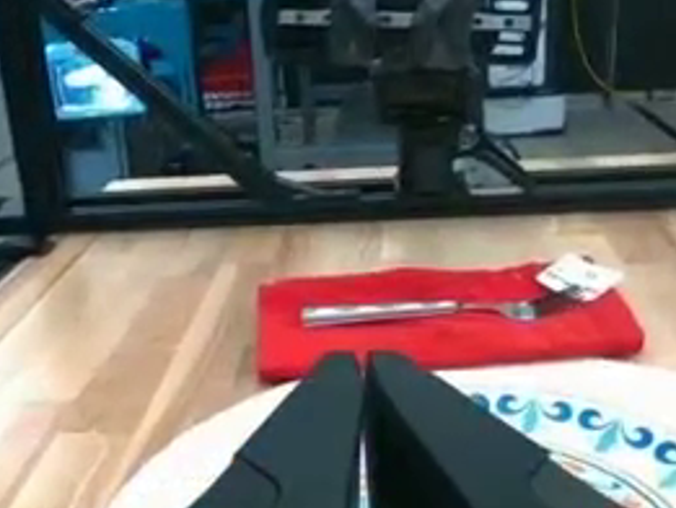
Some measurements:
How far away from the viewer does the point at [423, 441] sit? 3.0 inches
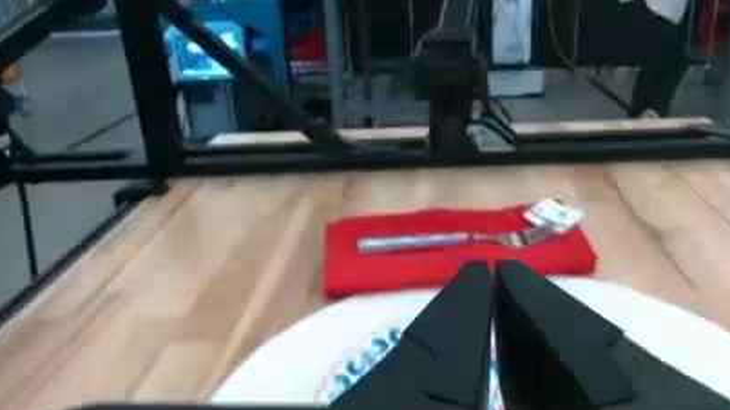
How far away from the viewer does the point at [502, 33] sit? 159.8 inches
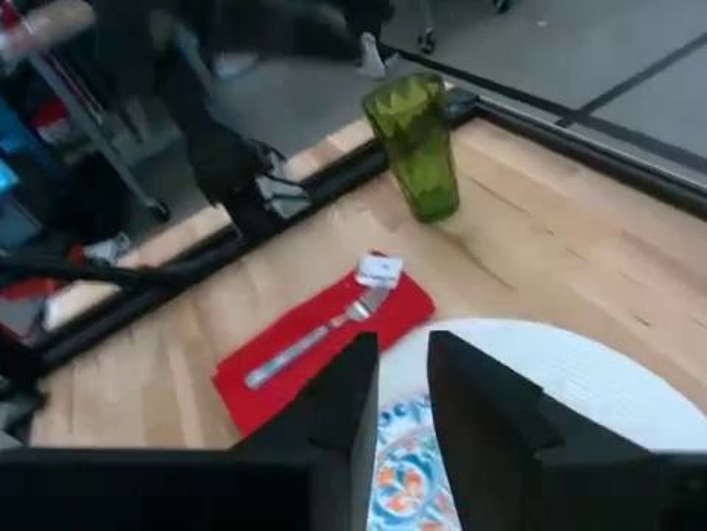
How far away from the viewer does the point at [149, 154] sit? 115.9 inches
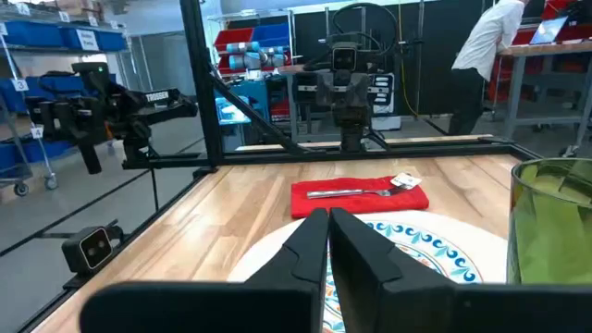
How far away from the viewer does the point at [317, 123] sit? 144.2 inches
